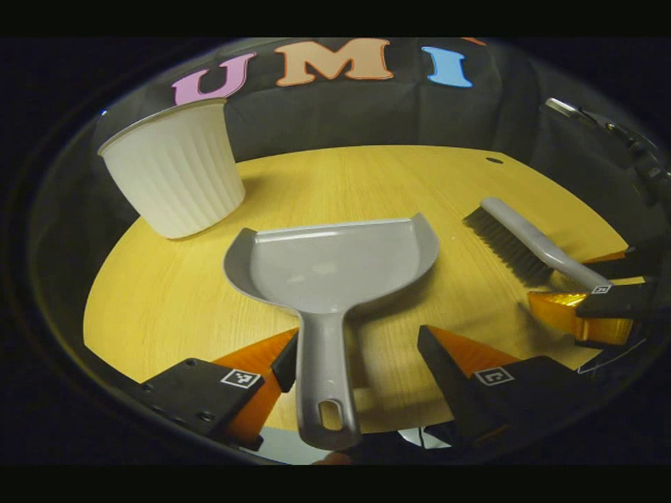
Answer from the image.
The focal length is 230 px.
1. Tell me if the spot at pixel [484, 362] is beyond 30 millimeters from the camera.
Yep.
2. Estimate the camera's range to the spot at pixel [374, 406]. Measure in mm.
Approx. 118 millimeters.
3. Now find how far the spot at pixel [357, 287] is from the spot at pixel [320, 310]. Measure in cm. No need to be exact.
Approx. 4 centimeters.
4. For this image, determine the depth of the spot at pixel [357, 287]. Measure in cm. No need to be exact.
Approx. 19 centimeters.
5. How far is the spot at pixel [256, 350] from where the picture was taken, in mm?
Approx. 107 millimeters.
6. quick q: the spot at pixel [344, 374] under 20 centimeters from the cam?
Yep.
